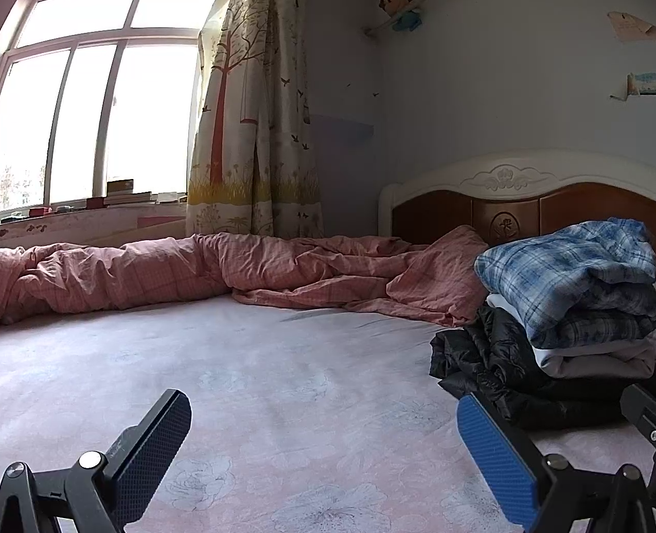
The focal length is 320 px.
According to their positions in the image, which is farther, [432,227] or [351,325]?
[432,227]

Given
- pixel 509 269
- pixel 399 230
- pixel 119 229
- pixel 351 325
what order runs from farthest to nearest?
1. pixel 399 230
2. pixel 119 229
3. pixel 351 325
4. pixel 509 269

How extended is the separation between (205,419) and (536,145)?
129.2 cm

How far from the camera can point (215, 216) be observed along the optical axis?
115.0 centimetres

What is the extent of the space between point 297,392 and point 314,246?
67.8 cm

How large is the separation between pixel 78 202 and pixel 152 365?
3.408 feet

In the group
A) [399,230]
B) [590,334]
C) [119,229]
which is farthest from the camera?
[399,230]

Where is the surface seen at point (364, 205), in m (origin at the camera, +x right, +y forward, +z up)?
(0.189, 1.641, 0.325)

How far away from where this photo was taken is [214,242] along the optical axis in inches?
39.29

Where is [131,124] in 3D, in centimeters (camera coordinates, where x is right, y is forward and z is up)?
(-91.0, 118.1, 70.2)

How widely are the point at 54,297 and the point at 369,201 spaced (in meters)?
1.476

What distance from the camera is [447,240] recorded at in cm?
86.8

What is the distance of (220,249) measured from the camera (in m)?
0.969

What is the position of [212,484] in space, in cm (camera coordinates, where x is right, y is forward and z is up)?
(-9.3, 19.6, -17.2)

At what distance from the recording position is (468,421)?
3.68 inches

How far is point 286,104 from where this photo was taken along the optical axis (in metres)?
1.203

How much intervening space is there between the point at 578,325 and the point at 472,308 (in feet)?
1.440

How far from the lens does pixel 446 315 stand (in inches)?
26.49

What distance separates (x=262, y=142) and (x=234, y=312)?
0.730 m

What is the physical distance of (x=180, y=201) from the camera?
1185 millimetres

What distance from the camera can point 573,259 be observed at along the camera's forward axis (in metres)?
0.253

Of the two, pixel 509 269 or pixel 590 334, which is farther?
pixel 509 269

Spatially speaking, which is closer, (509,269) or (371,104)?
(509,269)
